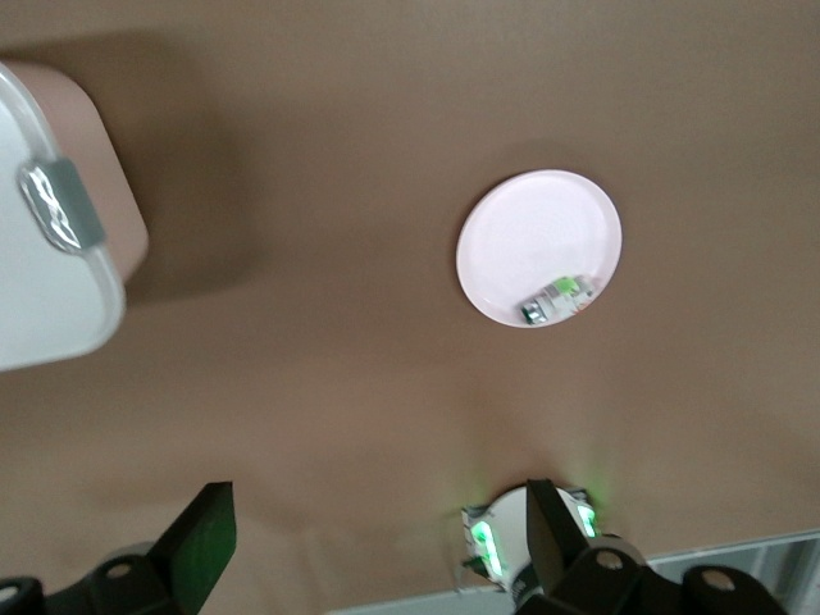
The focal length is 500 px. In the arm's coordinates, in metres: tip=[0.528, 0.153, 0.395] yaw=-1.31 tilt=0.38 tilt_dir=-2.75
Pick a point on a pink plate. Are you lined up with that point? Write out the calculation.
Pink plate: at (540, 247)
Where the gripper would land: (378, 186)
Error right in the image ≈ 0.180 m
Error up in the image ≈ -0.073 m
Image right, in the arm's axes = (cos(yaw), sin(yaw)) = (cos(-1.31), sin(-1.31)) = (0.258, -0.966)
Image up, in the arm's axes = (-sin(yaw), cos(yaw)) = (0.966, 0.258)
Move = error right × image right + error up × image up = 0.180 × (0.258, -0.966) + (-0.073) × (0.966, 0.258) = (-0.024, -0.193) m
Target = tip + move = (0.528, 0.153) + (-0.024, -0.193) = (0.504, -0.040) m
Length of the move = √((-0.024)² + (-0.193)²) = 0.194 m
Lined up (within 0.02 m)? 0.194 ≥ 0.02, so no
